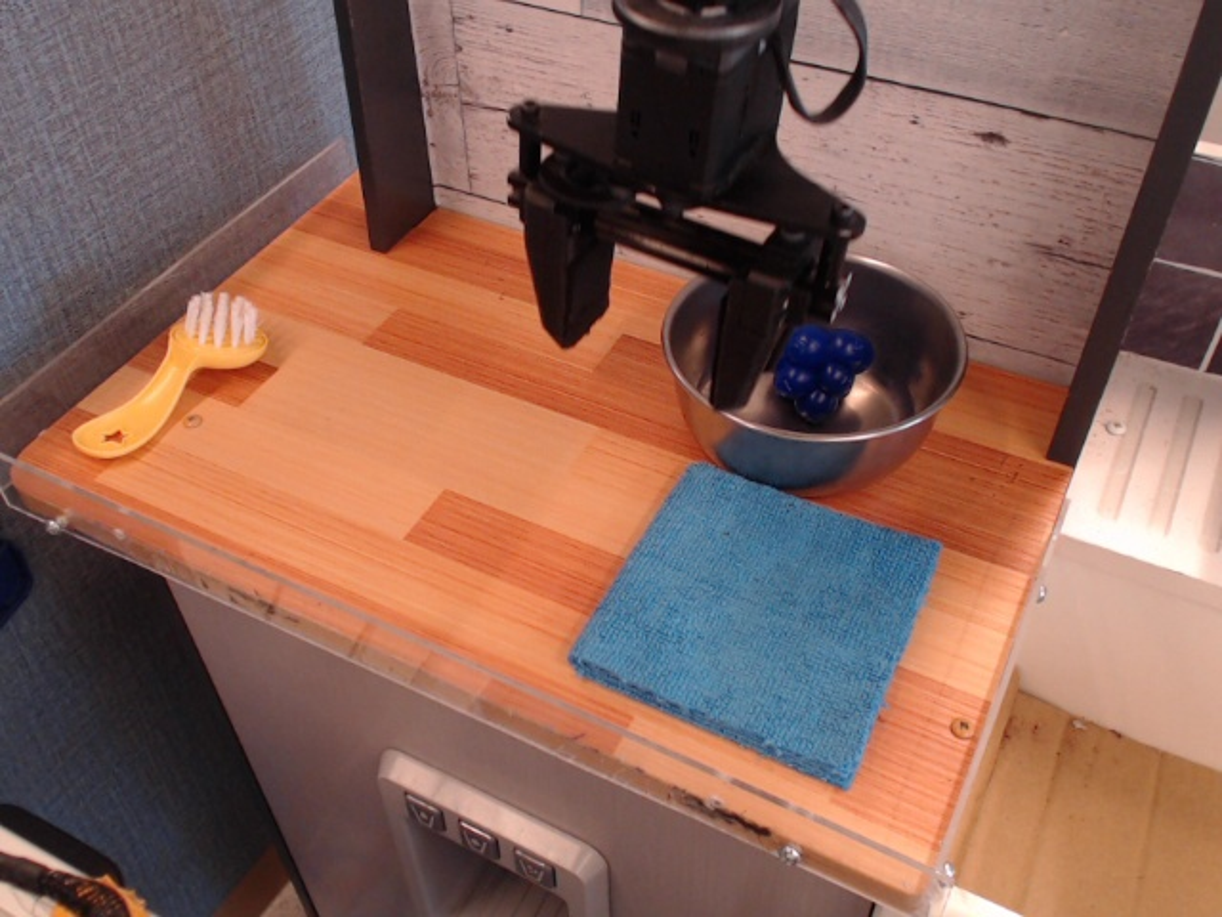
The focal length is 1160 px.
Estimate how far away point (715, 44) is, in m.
0.260
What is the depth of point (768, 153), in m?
0.310
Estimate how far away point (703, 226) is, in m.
0.316
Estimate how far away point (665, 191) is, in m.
0.294
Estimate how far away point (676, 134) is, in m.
0.285
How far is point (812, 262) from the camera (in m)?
0.307
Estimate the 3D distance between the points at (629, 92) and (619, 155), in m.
0.018
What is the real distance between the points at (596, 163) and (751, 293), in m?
0.053
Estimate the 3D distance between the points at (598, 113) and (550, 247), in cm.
3.9
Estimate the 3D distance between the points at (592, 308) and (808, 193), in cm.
8.5
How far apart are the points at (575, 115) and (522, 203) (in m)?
0.030
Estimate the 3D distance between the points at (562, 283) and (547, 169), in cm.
3.2
